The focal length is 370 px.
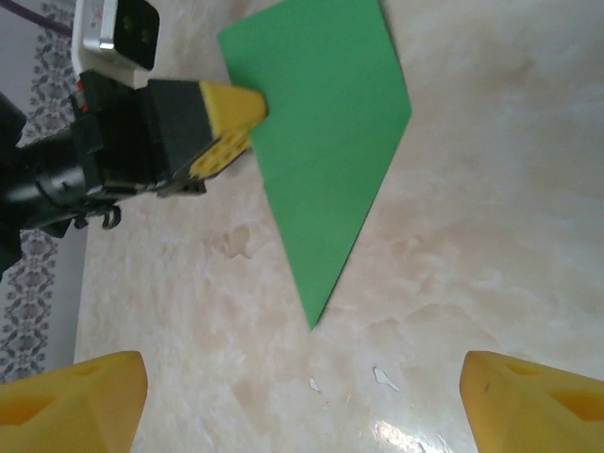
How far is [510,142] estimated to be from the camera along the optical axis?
0.154 m

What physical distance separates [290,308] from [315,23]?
6.93 inches

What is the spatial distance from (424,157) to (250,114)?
10.4cm

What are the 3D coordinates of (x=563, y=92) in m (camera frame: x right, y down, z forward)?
(0.101, -0.053, 0.141)

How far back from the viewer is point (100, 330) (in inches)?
22.25

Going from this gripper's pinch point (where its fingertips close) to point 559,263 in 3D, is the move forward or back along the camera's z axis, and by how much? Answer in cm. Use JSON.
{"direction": "forward", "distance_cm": 4.4}

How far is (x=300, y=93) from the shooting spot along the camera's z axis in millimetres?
221

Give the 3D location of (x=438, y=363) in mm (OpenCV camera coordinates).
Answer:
(62, 61, 168)

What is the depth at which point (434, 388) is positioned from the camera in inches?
6.64

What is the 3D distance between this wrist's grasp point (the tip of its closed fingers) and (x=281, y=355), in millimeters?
163

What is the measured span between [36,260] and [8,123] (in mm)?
565

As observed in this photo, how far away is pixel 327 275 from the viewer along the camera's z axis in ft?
0.722

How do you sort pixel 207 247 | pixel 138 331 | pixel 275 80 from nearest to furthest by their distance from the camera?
pixel 275 80 → pixel 207 247 → pixel 138 331

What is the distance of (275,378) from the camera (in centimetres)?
25.1

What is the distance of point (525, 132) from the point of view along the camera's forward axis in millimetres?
150

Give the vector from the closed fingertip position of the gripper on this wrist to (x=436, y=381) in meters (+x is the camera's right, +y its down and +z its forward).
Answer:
(0.061, 0.034, 0.075)

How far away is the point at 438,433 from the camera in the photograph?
0.542 ft

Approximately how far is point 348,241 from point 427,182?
56 millimetres

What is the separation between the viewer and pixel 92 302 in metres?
0.610

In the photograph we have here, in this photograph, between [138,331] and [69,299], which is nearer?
[138,331]

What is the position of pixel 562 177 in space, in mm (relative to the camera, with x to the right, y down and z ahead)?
(98, -20, 139)

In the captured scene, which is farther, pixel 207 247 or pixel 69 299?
pixel 69 299

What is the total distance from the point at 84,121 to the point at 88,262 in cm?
53.7

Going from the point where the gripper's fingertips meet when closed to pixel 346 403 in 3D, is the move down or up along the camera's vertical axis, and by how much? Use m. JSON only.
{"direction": "down", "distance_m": 0.061}

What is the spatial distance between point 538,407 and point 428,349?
0.111 meters

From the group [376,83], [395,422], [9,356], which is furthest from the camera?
[9,356]
